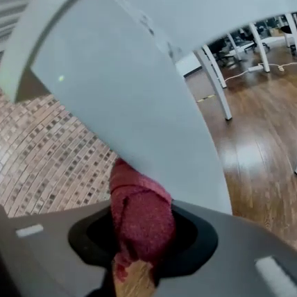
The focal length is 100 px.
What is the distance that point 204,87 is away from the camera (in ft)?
5.287

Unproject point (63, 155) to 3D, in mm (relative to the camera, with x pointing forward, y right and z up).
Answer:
(846, -822, -66)

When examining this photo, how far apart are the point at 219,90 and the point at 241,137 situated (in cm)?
41.3

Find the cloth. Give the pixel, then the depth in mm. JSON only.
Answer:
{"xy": [138, 215], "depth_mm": 65}

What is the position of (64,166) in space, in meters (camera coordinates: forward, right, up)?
(0.830, -0.803, -0.178)

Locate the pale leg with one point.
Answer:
(129, 103)

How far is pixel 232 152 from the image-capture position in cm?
65.6

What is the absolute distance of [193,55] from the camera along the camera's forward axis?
7.566 ft

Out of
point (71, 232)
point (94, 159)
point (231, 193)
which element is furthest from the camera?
point (94, 159)

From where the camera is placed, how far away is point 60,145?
32.85 inches

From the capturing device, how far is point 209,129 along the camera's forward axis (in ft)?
3.125

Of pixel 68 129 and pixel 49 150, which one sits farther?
pixel 68 129

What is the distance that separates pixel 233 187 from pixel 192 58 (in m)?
3.503

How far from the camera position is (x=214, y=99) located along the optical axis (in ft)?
3.963

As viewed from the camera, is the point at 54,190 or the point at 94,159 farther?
the point at 94,159

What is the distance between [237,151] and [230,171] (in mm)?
171

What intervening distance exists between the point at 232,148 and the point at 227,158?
0.324ft

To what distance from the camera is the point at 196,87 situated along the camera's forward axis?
1837 millimetres

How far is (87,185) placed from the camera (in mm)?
948
